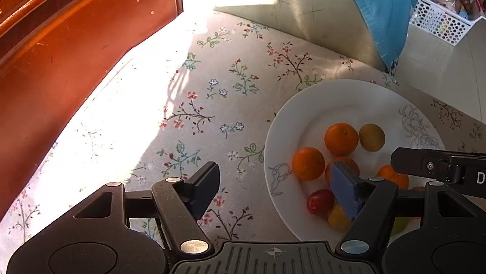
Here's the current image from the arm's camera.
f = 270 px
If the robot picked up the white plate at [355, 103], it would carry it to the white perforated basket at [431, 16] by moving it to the right in the frame.
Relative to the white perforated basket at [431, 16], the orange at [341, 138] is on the left in the image.
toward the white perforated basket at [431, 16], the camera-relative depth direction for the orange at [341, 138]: farther
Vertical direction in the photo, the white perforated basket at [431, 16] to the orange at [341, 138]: down.
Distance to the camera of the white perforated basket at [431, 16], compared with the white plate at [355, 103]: farther.
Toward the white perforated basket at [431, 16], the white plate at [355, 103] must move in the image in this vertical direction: up.
